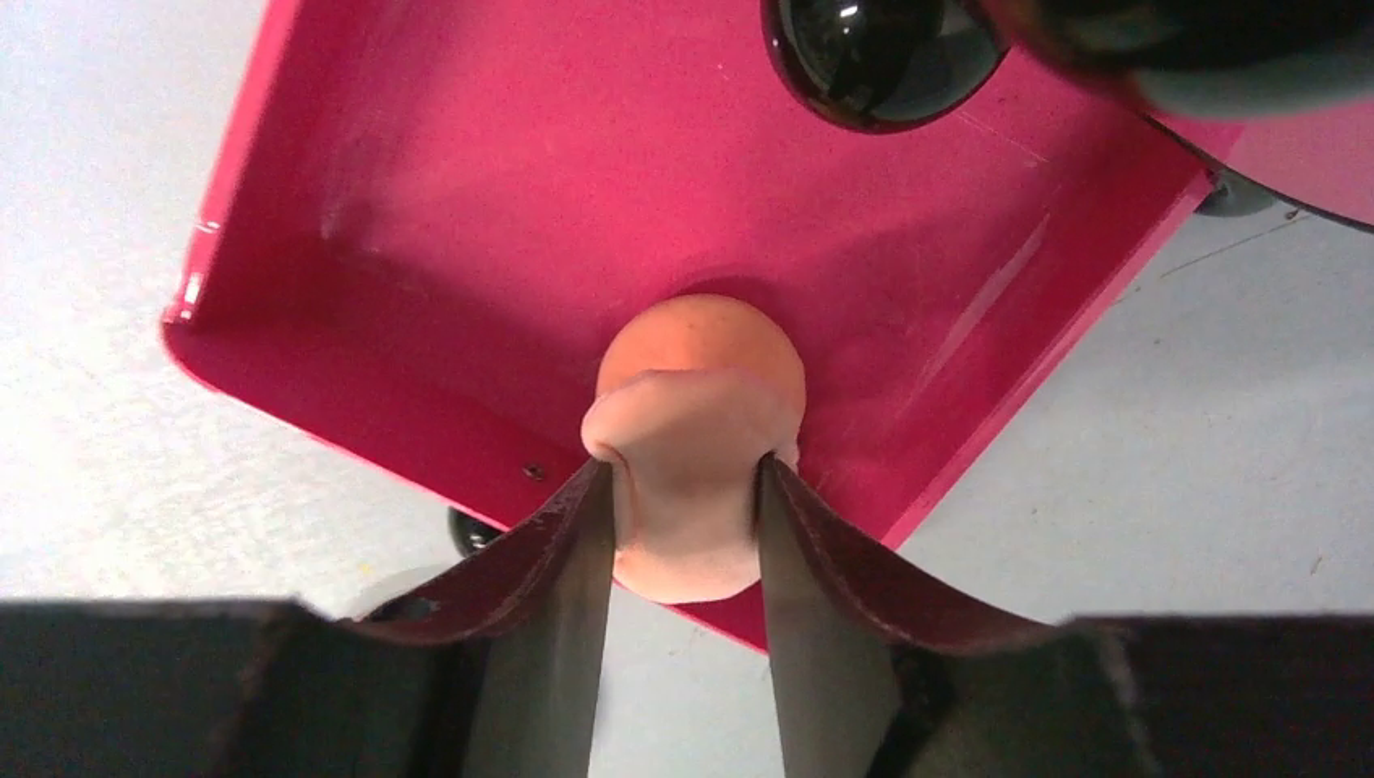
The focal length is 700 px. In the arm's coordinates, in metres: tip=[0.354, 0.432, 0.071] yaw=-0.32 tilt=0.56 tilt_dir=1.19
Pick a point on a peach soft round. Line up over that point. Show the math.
Peach soft round: at (687, 462)
Spot straight below the gripper: (685, 468)
Gap right in the picture ~ 0.000 m
Gap up in the picture ~ 0.003 m
Picture right, in the arm's axes = (cos(yaw), sin(yaw)) = (cos(-0.32), sin(-0.32)) = (0.949, -0.315)
Picture up, in the arm's axes = (-sin(yaw), cos(yaw)) = (0.315, 0.949)
Move = gap right * picture right + gap up * picture up = 0.000 * (0.949, -0.315) + 0.003 * (0.315, 0.949) = (0.001, 0.003) m
New position = tip + move = (0.354, 0.432) + (0.001, 0.003) = (0.355, 0.435) m
Distance to move = sqrt(0.001**2 + 0.003**2) = 0.003 m
Lined up before the move (within 0.02 m)? 0.003 < 0.02, so yes
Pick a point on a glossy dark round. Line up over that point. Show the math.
Glossy dark round: at (877, 55)
Spot straight below the gripper: (685, 468)
Gap right in the picture ~ 0.021 m
Gap up in the picture ~ 0.074 m
Picture right, in the arm's axes = (cos(yaw), sin(yaw)) = (cos(-0.32), sin(-0.32)) = (0.949, -0.315)
Picture up, in the arm's axes = (-sin(yaw), cos(yaw)) = (0.315, 0.949)
Move = gap right * picture right + gap up * picture up = 0.021 * (0.949, -0.315) + 0.074 * (0.315, 0.949) = (0.043, 0.064) m
New position = tip + move = (0.354, 0.432) + (0.043, 0.064) = (0.397, 0.496) m
Distance to move = sqrt(0.043**2 + 0.064**2) = 0.077 m
Lined up before the move (within 0.02 m)? 0.077 >= 0.02, so no
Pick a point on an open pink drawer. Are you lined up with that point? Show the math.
Open pink drawer: at (488, 243)
Spot straight below the gripper: (685, 468)
Gap right in the picture ~ -0.048 m
Gap up in the picture ~ 0.042 m
Picture right, in the arm's axes = (cos(yaw), sin(yaw)) = (cos(-0.32), sin(-0.32)) = (0.949, -0.315)
Picture up, in the arm's axes = (-sin(yaw), cos(yaw)) = (0.315, 0.949)
Move = gap right * picture right + gap up * picture up = -0.048 * (0.949, -0.315) + 0.042 * (0.315, 0.949) = (-0.032, 0.055) m
New position = tip + move = (0.354, 0.432) + (-0.032, 0.055) = (0.322, 0.487) m
Distance to move = sqrt((-0.032)**2 + 0.055**2) = 0.064 m
Lined up (within 0.02 m)? 0.064 >= 0.02, so no
